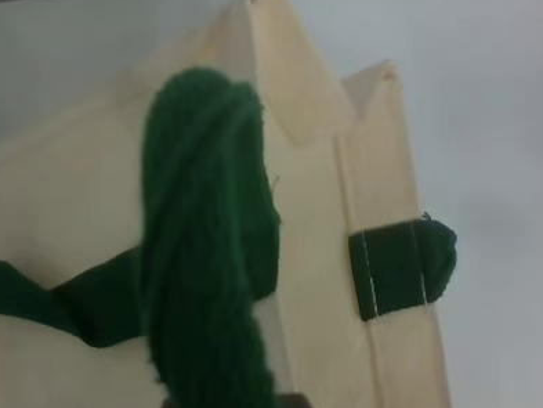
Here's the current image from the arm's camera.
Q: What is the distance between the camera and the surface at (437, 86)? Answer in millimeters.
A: 516 mm
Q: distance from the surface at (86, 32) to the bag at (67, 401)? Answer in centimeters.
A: 21.3 cm
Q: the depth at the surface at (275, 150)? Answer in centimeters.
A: 47.6 cm
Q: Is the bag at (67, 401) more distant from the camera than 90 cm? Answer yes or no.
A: no
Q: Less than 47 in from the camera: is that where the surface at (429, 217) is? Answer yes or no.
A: yes
